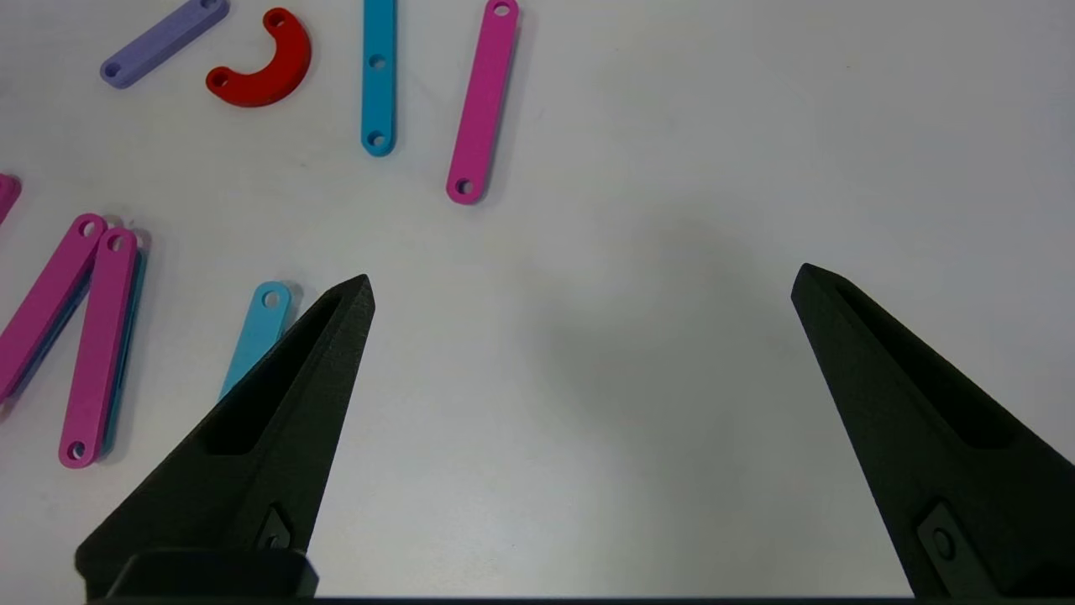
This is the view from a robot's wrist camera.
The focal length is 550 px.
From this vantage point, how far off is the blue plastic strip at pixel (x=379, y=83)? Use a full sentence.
From where the picture was taken, the blue plastic strip at pixel (x=379, y=83) is about 31.9 centimetres away.

